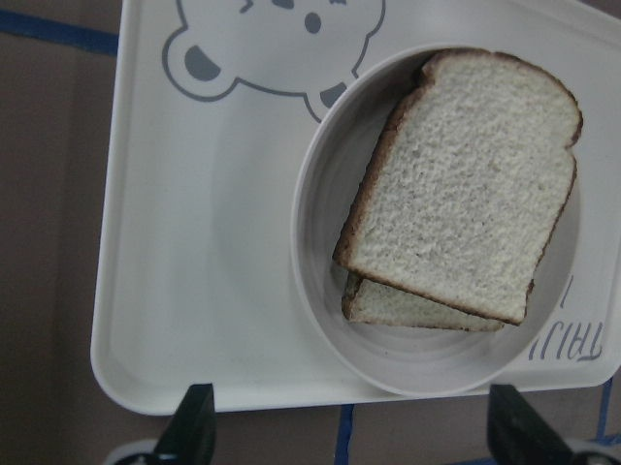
Say whether the spot at pixel x=596, y=122 sits closer to the lens than the spot at pixel x=196, y=187 does. Return a boolean.
false
Determine whether the spot at pixel x=566, y=448 is positioned at a distance of less than 50 millimetres from the camera. Return a boolean.
false
I'd like to know which is nearer the camera: the spot at pixel x=64, y=333 or the spot at pixel x=273, y=416.
the spot at pixel x=64, y=333
Checking: how far is the spot at pixel x=465, y=231 from my camera right now, in millimetres? A rough figure will do. Say it as you would aloud.
two hundred twenty-eight millimetres
i need the depth for the spot at pixel x=116, y=212
In millimetres, please. A rough figure will do. Say it as you would aloud.
two hundred five millimetres
